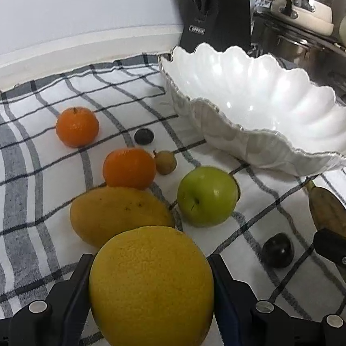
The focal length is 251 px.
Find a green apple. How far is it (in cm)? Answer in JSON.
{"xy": [207, 196], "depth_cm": 18.0}
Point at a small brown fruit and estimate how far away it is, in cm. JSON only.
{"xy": [164, 162], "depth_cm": 23.4}
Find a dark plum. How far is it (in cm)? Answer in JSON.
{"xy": [278, 251], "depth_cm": 17.5}
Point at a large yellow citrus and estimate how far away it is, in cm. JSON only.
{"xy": [152, 297], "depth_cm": 8.0}
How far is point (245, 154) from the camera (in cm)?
22.2
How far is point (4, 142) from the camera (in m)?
0.269
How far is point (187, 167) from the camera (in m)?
0.252
